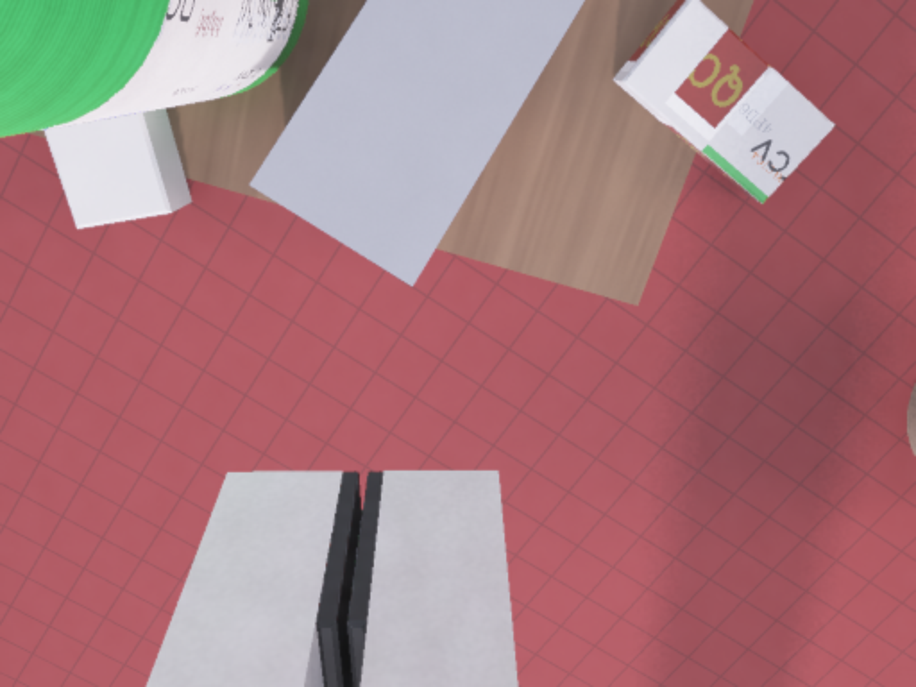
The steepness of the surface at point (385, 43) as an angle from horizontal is 25°.
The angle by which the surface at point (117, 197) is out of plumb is 90°.
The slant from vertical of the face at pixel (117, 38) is 1°.
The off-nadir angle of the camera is 20°.
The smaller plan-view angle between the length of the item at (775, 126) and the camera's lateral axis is 38°.
